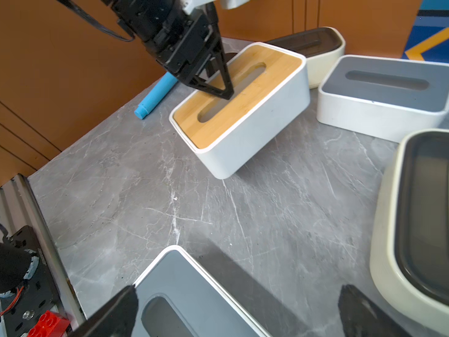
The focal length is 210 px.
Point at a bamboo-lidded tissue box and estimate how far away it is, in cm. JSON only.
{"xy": [225, 130], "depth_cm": 25.4}
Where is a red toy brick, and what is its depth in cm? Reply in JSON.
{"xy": [46, 333], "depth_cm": 27.5}
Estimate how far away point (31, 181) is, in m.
0.514
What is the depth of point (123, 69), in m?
0.612
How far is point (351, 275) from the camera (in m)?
0.251
